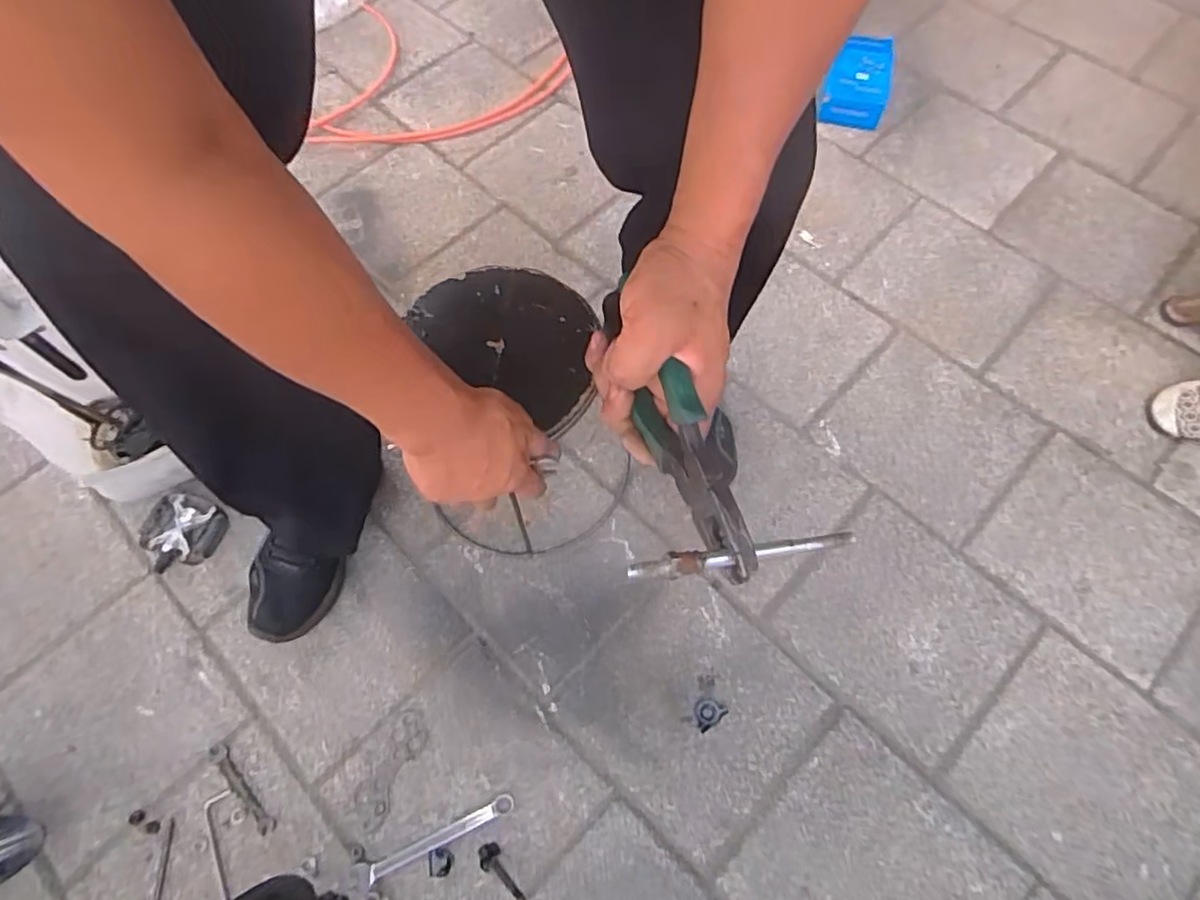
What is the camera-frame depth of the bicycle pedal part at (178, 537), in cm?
84.3
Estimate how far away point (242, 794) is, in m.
0.707
